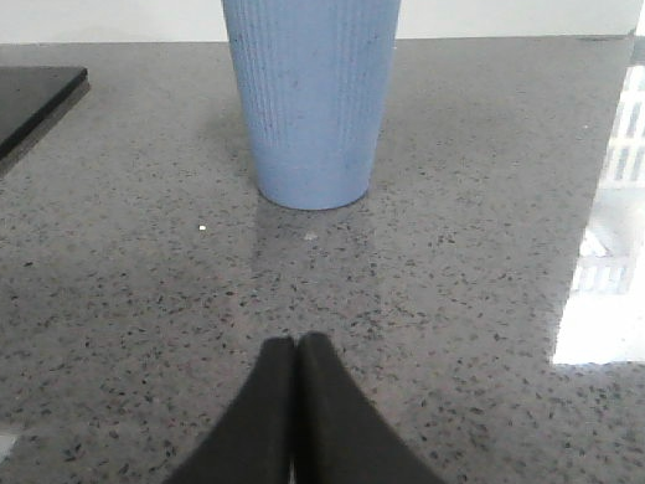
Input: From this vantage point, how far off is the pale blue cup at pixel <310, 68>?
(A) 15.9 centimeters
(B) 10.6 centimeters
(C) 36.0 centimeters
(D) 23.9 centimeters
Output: D
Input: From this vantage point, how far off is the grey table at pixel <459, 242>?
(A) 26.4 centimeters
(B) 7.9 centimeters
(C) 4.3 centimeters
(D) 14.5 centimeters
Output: A
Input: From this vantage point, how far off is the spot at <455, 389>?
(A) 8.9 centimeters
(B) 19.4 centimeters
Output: B
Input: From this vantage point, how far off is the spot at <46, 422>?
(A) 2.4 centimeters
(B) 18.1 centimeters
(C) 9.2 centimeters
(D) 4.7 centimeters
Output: B
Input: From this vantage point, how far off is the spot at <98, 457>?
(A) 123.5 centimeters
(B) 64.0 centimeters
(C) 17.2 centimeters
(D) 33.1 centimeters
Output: C
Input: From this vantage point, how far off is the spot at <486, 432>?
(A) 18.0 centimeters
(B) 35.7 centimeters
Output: A
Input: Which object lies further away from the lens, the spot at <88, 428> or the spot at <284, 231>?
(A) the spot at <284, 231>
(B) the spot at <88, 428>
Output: A
